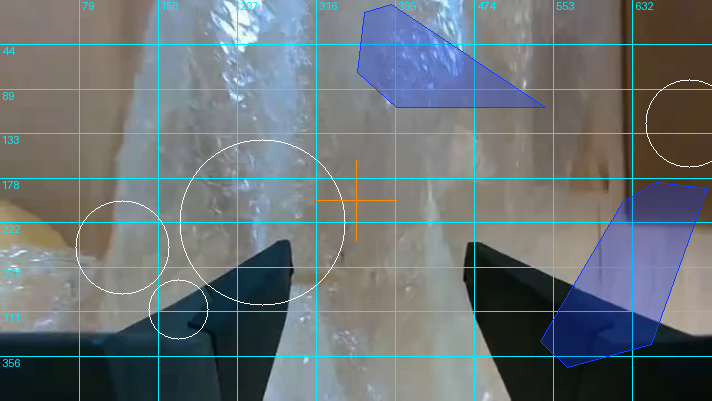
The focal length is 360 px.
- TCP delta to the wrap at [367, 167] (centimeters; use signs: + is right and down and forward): +0, -1, +8
